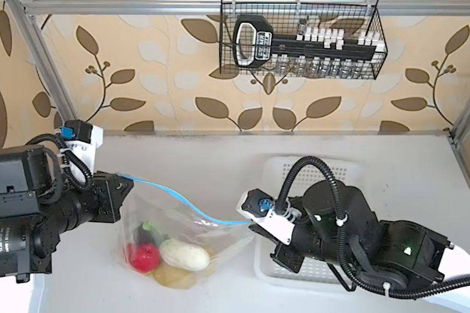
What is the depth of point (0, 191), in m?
0.449
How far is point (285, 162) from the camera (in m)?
1.032
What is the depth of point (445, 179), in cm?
111.6
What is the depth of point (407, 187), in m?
1.103
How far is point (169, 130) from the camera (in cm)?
125.7
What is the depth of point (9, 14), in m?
0.933
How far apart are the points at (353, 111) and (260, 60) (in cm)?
43.4
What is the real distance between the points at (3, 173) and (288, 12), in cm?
71.3
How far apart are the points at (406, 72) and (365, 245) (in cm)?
77.1
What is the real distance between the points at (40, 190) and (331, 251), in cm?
35.9
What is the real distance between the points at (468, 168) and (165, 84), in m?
0.932
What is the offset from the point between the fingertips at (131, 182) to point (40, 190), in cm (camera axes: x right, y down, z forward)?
-5.9, 0.5, -17.8
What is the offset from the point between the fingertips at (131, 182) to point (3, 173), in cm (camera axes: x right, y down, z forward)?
-8.4, -1.6, -21.1
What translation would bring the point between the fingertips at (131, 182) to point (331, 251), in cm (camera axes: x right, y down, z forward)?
29.2, 8.0, -16.7
